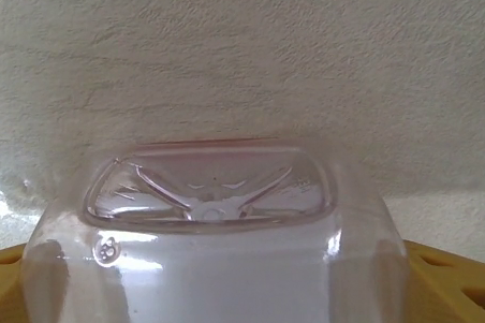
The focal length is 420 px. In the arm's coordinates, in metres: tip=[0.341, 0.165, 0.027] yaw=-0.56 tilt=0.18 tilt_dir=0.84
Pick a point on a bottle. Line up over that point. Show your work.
Bottle: pixel (211, 281)
Where the gripper would land: (221, 258)
Gap right in the picture ~ -0.002 m
Gap up in the picture ~ 0.011 m, after correcting for the viewing angle (in raw pixels, the point is below the landing spot)
Picture right, in the arm's axes = (cos(yaw), sin(yaw)) = (cos(-0.56), sin(-0.56)) = (0.847, -0.531)
Picture up, in the arm's axes = (-sin(yaw), cos(yaw)) = (0.531, 0.847)
Move = gap right * picture right + gap up * picture up = -0.002 * (0.847, -0.531) + 0.011 * (0.531, 0.847) = (0.004, 0.010) m
Goal = tip + move = (0.341, 0.165) + (0.004, 0.010) = (0.345, 0.175) m
Length of the move = sqrt(0.004**2 + 0.010**2) = 0.011 m
Lined up to begin with (within 0.02 m)? 0.011 < 0.02, so yes
